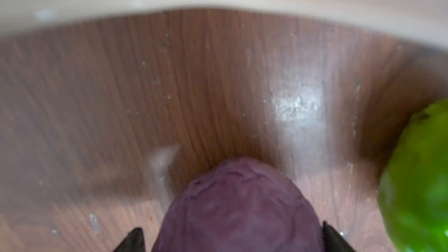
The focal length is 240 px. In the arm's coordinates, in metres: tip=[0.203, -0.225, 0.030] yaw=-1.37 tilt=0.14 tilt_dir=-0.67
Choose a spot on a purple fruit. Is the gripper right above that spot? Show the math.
Purple fruit: pixel (237, 251)
Where the gripper would land: (226, 193)
Error right in the image ≈ -0.001 m
Error up in the image ≈ 0.017 m, ignoring height (the point only appears below the landing spot because of the viewpoint)
Image right, in the arm's axes = (cos(yaw), sin(yaw)) = (cos(-1.37), sin(-1.37)) = (0.199, -0.980)
Image up, in the arm's axes = (-sin(yaw), cos(yaw)) = (0.980, 0.199)
Move = error right × image right + error up × image up = -0.001 × (0.199, -0.980) + 0.017 × (0.980, 0.199) = (0.016, 0.004) m
New position = tip + move = (0.203, -0.225) + (0.016, 0.004) = (0.219, -0.221) m
Distance to move = √(0.016² + 0.004²) = 0.016 m
Lined up (within 0.02 m)? 0.016 < 0.02, so yes
